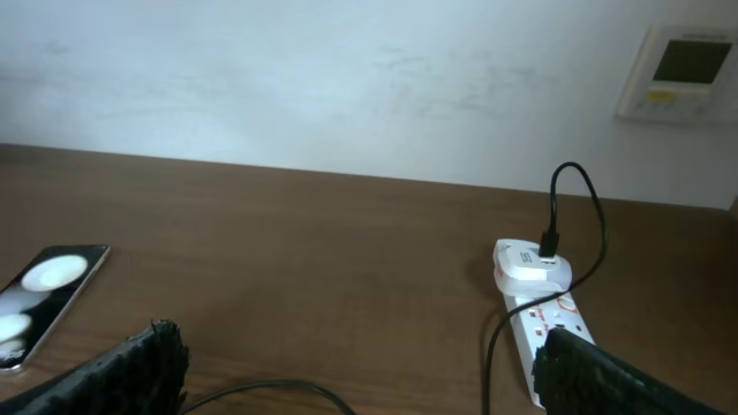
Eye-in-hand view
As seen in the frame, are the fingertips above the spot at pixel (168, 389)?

yes

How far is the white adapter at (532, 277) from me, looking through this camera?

0.361m

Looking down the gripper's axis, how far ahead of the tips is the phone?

0.225m

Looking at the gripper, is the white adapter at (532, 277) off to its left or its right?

right

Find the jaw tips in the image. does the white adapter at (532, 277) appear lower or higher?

higher

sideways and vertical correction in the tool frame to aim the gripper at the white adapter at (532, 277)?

0.159m right / 0.141m down

